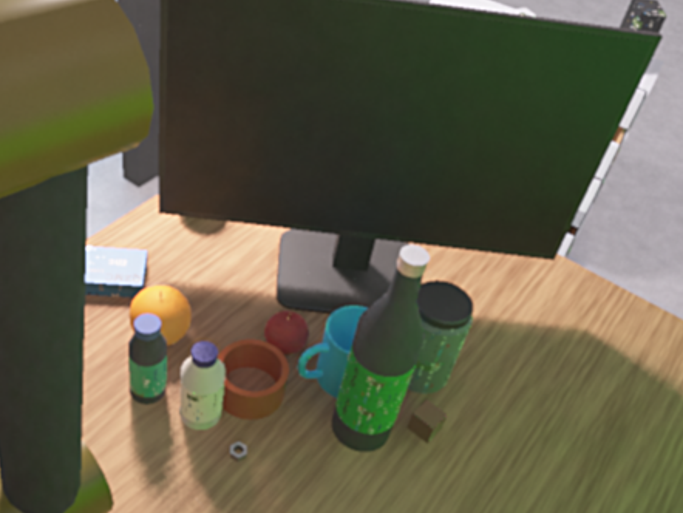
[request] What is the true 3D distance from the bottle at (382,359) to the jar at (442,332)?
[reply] 14.3 cm
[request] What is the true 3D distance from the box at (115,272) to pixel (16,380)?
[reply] 56.9 cm
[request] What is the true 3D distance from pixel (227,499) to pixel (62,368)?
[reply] 41.4 cm
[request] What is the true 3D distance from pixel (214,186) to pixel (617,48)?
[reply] 53.6 cm
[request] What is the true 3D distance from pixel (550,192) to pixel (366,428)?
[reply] 41.6 cm
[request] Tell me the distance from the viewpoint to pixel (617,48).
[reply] 94.7 cm
